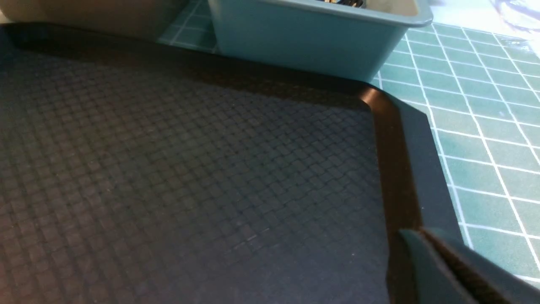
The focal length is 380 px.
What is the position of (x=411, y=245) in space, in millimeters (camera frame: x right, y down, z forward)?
(34, 22, 97)

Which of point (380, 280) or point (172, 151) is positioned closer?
point (380, 280)

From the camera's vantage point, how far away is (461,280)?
8.4 cm

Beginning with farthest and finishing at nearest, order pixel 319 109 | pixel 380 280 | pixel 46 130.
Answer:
pixel 319 109, pixel 46 130, pixel 380 280

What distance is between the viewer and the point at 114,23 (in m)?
0.392

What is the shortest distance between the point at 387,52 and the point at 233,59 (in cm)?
15.7

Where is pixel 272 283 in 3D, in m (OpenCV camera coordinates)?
(-0.003, 0.075, 0.231)

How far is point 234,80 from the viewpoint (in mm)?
390

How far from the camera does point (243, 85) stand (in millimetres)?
385

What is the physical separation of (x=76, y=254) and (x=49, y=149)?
10.1 cm

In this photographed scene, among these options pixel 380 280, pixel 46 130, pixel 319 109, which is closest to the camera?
pixel 380 280

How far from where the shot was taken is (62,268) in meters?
0.220

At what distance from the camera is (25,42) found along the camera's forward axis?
1.277ft

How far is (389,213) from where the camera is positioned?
0.282 metres

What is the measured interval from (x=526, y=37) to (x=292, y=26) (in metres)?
0.406

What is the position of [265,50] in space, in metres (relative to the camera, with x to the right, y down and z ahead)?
(-0.012, -0.112, 0.393)

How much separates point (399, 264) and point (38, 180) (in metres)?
0.258

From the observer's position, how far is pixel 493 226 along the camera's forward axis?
292 millimetres

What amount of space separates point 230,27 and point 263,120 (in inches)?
4.12

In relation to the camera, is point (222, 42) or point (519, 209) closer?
point (519, 209)

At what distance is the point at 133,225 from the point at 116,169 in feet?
0.177

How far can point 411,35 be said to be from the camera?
1.725 feet

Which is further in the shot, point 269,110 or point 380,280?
point 269,110
